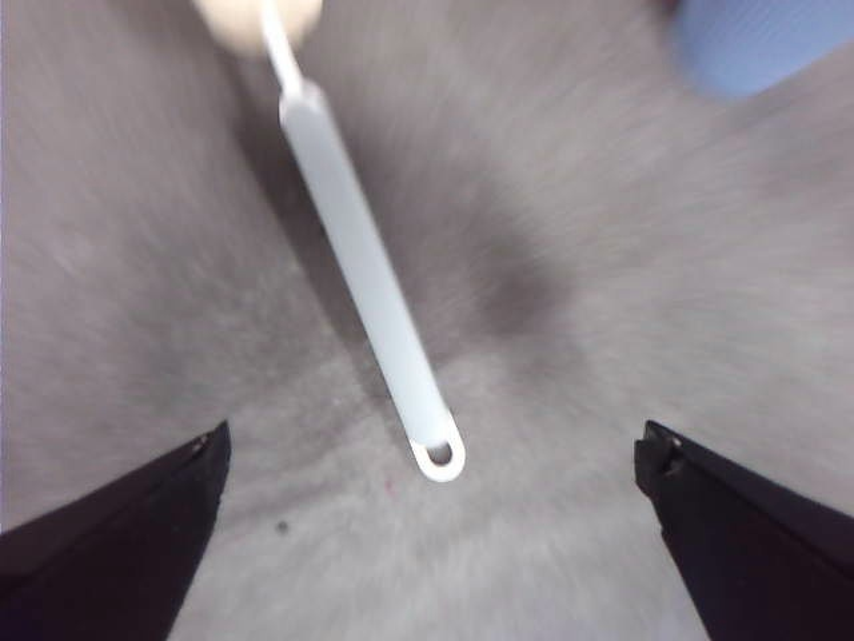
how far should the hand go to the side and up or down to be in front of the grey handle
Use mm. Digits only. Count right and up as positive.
-31, +5
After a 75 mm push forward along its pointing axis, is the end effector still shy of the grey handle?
yes
